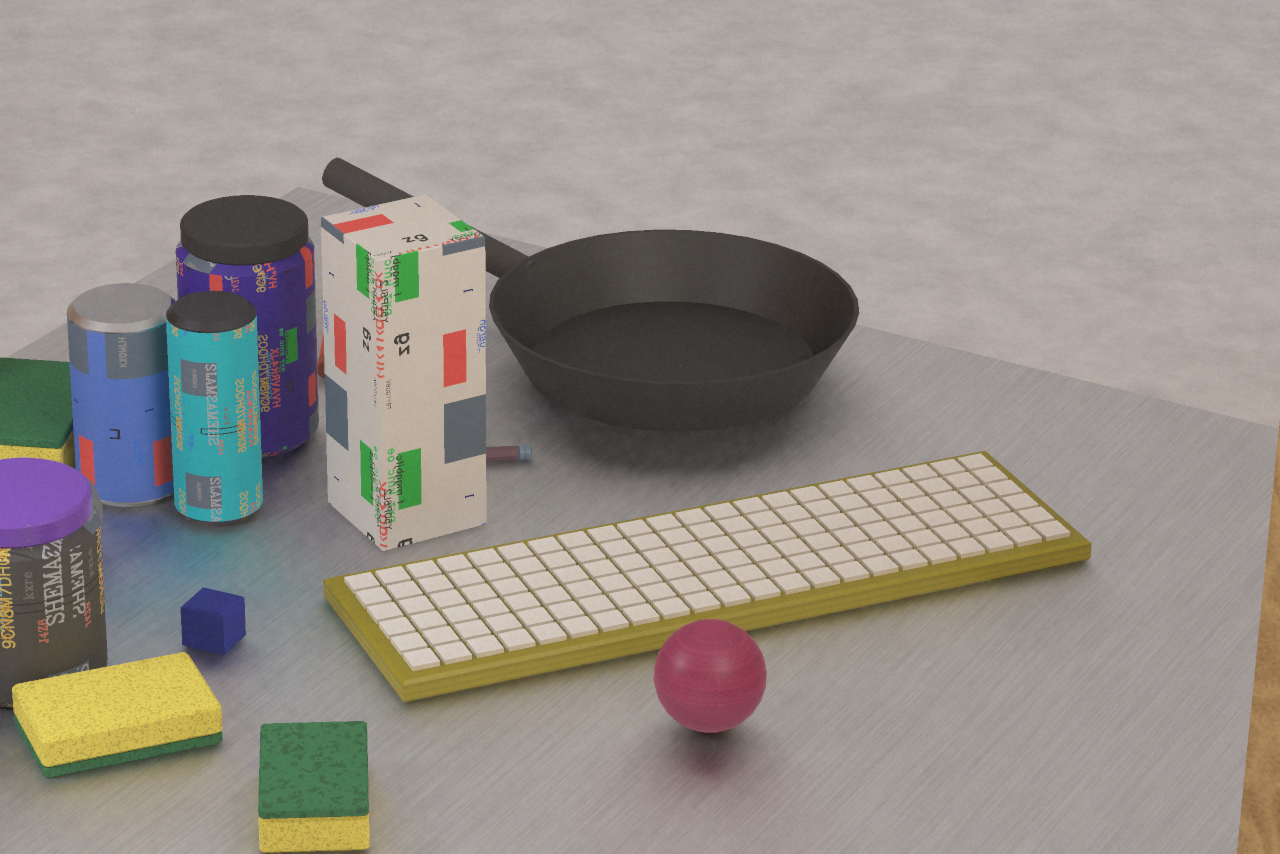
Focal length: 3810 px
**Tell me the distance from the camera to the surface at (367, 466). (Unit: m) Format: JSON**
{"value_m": 2.24}

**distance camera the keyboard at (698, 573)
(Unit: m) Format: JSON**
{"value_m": 2.20}

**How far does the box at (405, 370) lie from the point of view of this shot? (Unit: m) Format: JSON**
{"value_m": 2.21}

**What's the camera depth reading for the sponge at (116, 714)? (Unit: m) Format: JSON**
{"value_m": 2.03}

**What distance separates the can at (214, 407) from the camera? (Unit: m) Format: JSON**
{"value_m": 2.24}

